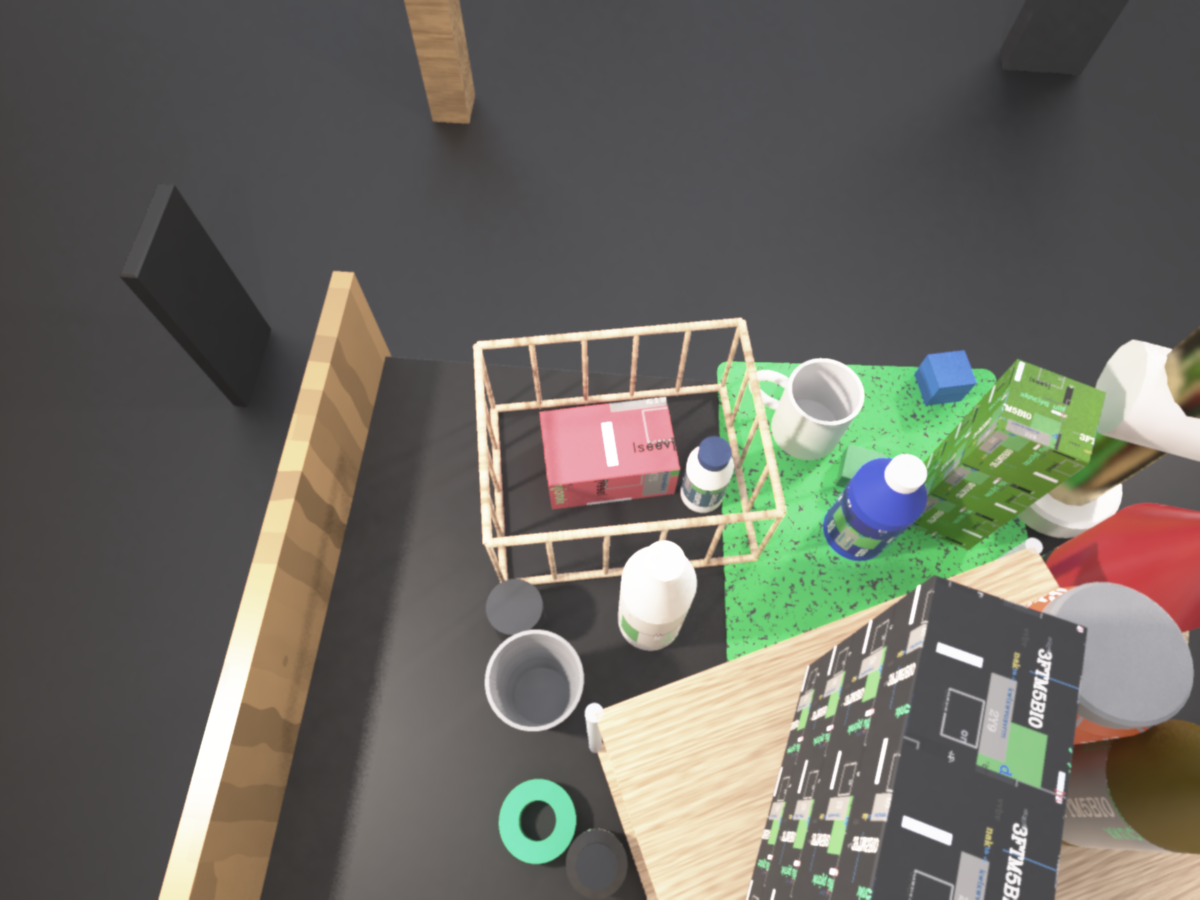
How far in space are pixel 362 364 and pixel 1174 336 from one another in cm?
205.7

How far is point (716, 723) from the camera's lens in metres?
0.480

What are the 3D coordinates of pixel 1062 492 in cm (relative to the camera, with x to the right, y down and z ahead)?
(43.9, 4.0, 75.9)

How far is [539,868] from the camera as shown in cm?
67.3

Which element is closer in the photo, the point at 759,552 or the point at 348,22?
the point at 759,552

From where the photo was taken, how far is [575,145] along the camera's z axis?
7.394 feet

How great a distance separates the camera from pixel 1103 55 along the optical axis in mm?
2408

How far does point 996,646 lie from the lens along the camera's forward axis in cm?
29.4

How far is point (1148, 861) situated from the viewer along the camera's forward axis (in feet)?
1.474

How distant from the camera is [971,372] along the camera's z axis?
0.827 metres

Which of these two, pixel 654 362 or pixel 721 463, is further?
pixel 654 362

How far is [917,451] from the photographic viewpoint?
833mm

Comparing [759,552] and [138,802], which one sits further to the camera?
[138,802]

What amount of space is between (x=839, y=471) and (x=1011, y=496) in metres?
0.175

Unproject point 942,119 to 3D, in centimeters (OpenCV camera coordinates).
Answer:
(98.4, -95.0, 229.8)

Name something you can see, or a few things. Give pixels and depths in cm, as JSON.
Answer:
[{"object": "box", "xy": [1008, 453], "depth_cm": 62.7}, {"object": "bottle", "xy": [876, 507], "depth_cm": 68.5}]

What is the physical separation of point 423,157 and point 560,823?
1984 mm

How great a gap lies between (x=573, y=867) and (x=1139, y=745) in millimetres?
388
